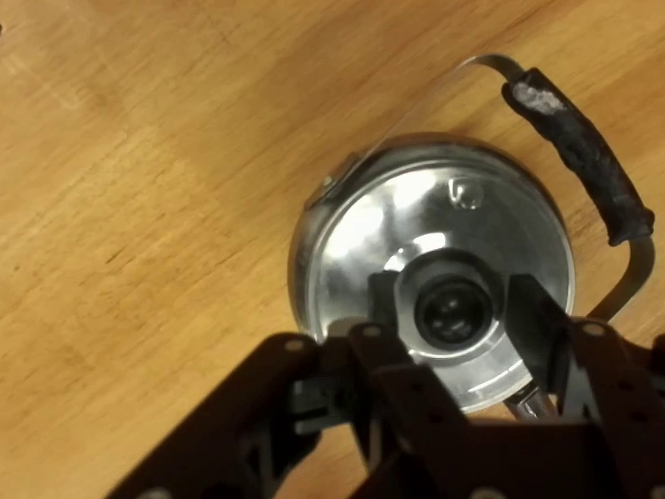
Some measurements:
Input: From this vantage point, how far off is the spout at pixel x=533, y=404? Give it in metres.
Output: 0.187 m
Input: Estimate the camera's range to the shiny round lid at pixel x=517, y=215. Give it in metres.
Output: 0.170 m
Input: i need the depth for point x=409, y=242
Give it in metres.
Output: 0.168 m
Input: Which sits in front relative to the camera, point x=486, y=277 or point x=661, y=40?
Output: point x=486, y=277
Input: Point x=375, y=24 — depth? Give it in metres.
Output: 0.228 m
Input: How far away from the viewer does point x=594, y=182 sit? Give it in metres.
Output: 0.179 m
